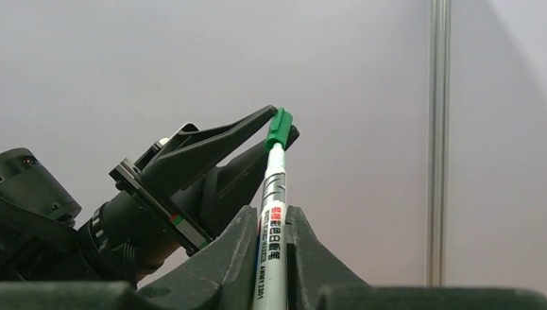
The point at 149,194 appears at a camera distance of 24 centimeters.
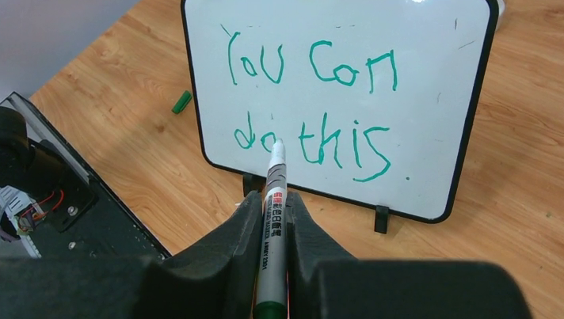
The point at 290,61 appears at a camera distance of 33 centimeters.
